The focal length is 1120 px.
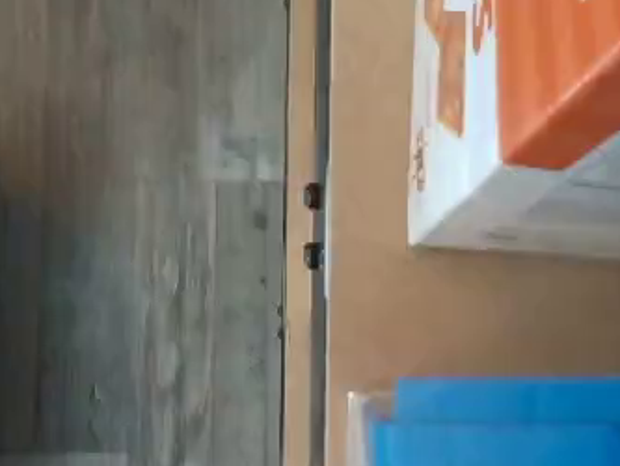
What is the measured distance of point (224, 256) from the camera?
1.037 metres

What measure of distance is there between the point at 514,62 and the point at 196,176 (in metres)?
0.875

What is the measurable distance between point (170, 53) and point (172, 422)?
0.340 meters

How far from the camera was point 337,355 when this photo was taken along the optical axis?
0.319 metres

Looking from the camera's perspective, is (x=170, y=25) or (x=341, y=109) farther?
(x=170, y=25)

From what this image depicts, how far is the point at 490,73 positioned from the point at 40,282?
0.871 meters

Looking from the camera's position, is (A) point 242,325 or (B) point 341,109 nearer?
(B) point 341,109

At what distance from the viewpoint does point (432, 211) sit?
0.277 meters

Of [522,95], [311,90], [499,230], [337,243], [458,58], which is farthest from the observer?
[311,90]

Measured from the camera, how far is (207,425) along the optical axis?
1.017 metres

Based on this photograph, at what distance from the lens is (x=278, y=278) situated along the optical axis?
3.401 ft

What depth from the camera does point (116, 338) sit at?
1.023 m

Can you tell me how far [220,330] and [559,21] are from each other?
889 mm

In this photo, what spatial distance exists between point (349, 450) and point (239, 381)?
28.27 inches

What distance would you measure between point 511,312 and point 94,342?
74.7 centimetres

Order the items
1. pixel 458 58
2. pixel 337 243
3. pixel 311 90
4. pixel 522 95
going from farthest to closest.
pixel 311 90, pixel 337 243, pixel 458 58, pixel 522 95

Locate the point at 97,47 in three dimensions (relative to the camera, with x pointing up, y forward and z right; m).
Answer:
(0.172, 1.057, -0.196)

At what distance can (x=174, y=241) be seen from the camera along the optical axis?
40.82 inches

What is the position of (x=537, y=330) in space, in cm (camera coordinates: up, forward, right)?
(-2.8, 32.2, 6.6)

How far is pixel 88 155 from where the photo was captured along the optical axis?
3.424ft

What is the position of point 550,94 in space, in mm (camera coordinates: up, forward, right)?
(20, 160, 35)

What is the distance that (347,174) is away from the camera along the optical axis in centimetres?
32.6
